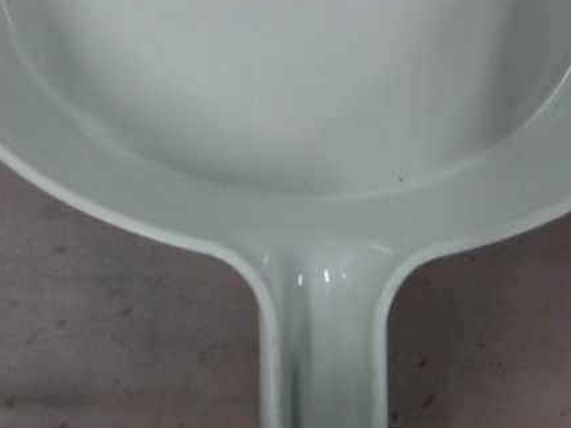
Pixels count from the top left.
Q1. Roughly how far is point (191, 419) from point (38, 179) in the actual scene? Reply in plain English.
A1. Looks like 10.8 centimetres.

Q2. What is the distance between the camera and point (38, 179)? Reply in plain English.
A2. Somewhere near 14.7 centimetres.

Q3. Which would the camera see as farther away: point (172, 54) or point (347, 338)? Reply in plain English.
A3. Point (172, 54).

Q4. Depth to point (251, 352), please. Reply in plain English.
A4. Its depth is about 21.5 centimetres.

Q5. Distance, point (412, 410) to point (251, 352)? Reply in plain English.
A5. 6.1 centimetres or so.

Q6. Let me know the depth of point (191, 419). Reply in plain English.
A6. That's 21.5 centimetres.

